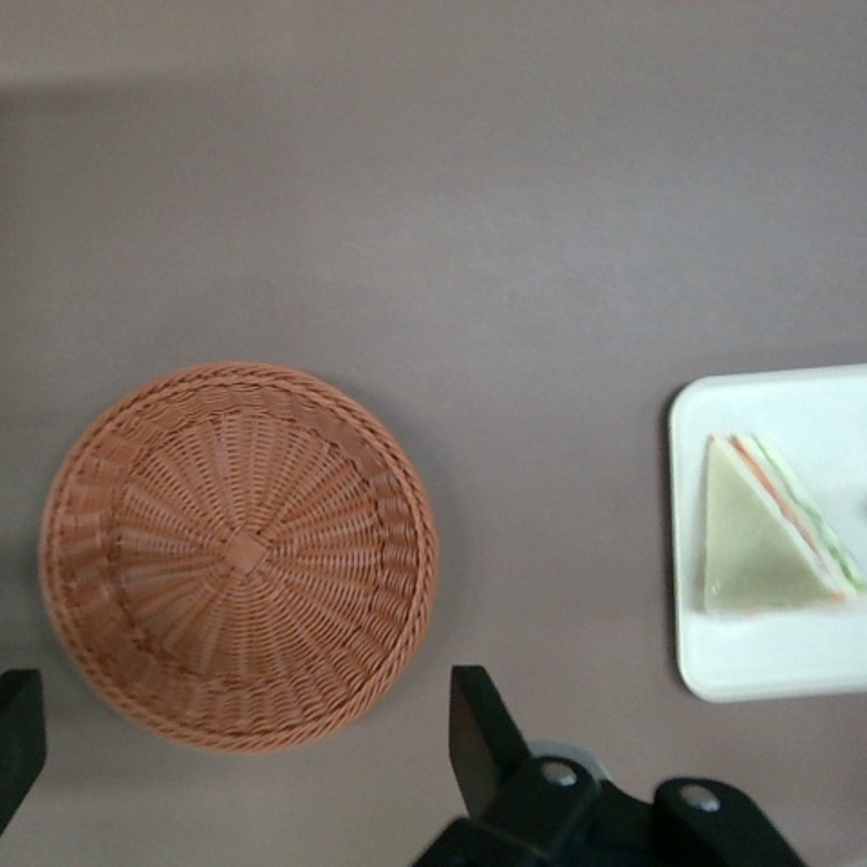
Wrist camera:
### Suppose a robot drags the tray near (835, 419) a little to the left. Relative to the image, is that away from the centre or toward the centre?
toward the centre

### Suppose the picture is rotated 270 degrees counterclockwise. Is the sandwich then in the top or bottom half?
bottom

### If you covered the left half of this photo with your hand, would most of the sandwich still be visible?
yes

